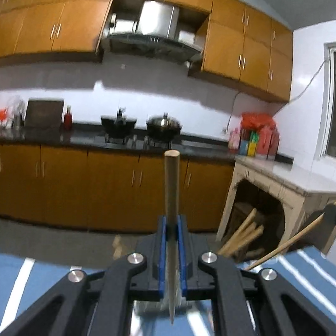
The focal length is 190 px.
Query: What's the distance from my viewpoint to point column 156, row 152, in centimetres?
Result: 141.3 cm
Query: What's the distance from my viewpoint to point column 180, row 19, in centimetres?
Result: 157.7 cm
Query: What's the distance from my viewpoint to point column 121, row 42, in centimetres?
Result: 131.9 cm
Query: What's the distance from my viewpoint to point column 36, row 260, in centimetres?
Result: 99.7 cm
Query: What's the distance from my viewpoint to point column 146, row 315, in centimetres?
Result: 31.1 cm
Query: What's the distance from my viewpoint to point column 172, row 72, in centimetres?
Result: 180.8 cm
